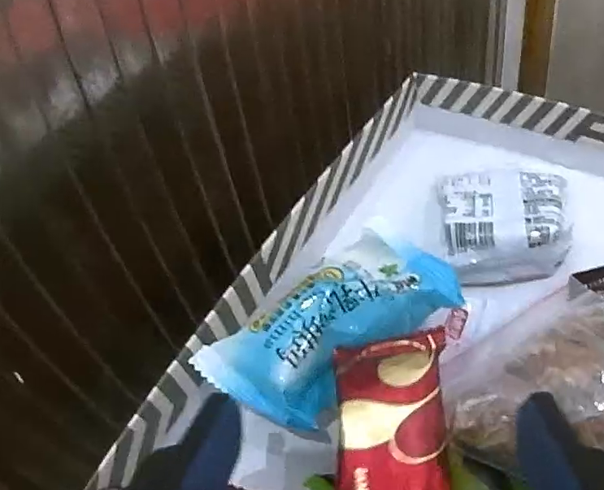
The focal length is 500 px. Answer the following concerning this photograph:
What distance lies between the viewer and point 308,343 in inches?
5.62

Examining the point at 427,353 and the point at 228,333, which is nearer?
the point at 427,353

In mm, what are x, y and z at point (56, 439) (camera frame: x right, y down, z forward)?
(-143, 106, 243)

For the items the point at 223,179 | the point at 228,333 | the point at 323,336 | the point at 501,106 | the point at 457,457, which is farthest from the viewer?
the point at 223,179

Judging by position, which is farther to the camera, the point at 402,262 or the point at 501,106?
the point at 501,106

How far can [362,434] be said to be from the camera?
0.121m

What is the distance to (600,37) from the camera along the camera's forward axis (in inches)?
23.62

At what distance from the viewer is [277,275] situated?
0.633ft

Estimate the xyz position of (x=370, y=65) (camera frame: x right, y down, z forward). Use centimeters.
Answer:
(5.2, -14.8, 38.8)

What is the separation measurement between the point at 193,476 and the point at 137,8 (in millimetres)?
206

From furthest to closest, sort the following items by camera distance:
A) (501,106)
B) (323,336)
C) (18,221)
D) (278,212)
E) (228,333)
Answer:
(278,212) > (501,106) > (18,221) > (228,333) > (323,336)

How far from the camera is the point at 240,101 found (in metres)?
0.287

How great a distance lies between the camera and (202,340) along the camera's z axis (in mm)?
162

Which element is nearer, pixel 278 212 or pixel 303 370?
pixel 303 370

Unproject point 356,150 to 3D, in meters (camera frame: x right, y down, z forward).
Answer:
(0.024, -0.042, 0.219)

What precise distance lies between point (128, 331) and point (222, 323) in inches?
5.09

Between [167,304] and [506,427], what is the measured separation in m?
0.222

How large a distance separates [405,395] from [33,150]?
0.591ft

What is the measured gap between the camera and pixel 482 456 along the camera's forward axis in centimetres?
12.1

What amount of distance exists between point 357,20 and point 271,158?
0.423ft

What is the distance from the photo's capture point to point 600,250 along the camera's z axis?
7.62 inches

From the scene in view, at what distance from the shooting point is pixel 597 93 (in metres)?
0.659

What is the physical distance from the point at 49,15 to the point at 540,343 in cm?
22.2
